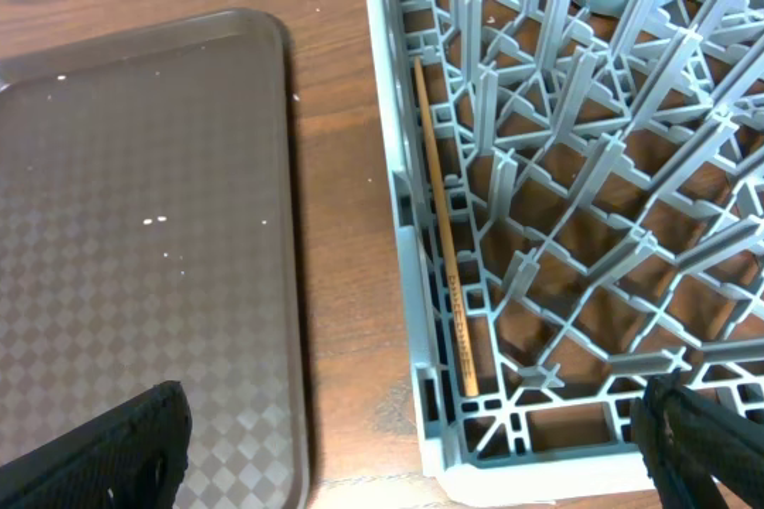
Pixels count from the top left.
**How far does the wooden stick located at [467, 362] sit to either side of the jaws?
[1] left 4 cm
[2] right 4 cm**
[2] right 4 cm

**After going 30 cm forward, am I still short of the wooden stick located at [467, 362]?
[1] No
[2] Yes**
[1] No

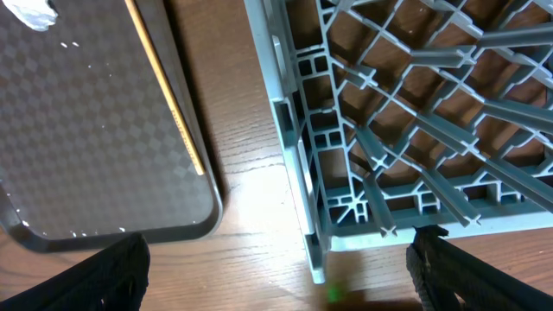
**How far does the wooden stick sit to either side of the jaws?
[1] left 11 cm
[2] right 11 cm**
[1] left 11 cm

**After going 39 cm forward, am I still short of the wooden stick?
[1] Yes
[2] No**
[2] No

